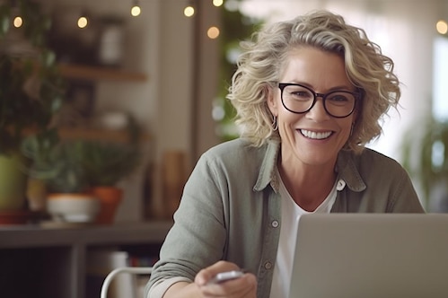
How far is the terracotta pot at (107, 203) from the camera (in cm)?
495.7
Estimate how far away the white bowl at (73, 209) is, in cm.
474.3
